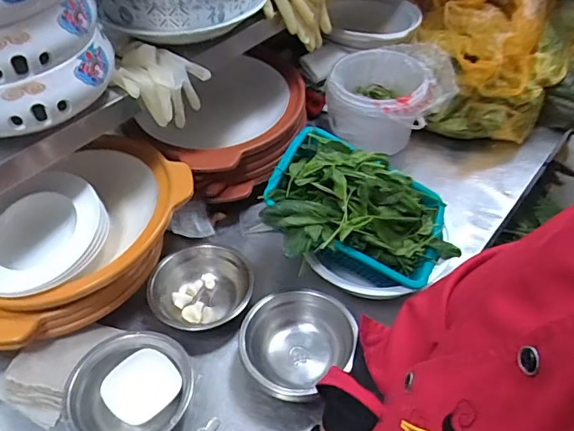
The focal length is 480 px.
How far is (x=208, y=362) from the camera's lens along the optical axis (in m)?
0.767

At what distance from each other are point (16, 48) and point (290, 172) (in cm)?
42.3

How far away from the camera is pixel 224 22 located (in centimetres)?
80.6

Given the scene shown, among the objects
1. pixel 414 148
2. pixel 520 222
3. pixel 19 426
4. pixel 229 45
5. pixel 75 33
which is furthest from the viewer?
pixel 520 222

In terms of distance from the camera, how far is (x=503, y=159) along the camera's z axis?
3.632 feet

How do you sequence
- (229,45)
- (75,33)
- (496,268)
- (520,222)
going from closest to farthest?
(496,268) < (75,33) < (229,45) < (520,222)

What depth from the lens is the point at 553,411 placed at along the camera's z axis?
0.219 metres

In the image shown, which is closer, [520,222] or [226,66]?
[226,66]

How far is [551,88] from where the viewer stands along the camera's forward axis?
3.711ft

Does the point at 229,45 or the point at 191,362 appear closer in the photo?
the point at 191,362

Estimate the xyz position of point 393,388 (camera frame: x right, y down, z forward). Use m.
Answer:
(0.100, 0.162, 0.452)

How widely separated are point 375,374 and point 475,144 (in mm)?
816

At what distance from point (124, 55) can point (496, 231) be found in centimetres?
76.1

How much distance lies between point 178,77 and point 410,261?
473 mm

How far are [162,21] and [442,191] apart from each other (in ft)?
2.124

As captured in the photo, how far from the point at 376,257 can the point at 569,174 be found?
3.486 ft

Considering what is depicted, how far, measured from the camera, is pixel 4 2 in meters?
0.517

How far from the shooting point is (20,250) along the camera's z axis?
74.2cm

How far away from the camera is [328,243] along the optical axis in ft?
2.415

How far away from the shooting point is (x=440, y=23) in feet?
4.338

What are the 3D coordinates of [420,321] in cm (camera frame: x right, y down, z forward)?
(12.7, 10.0, 45.6)

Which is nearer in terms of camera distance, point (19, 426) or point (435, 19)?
point (19, 426)

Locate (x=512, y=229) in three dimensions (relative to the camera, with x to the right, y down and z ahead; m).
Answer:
(0.580, 0.036, 1.239)
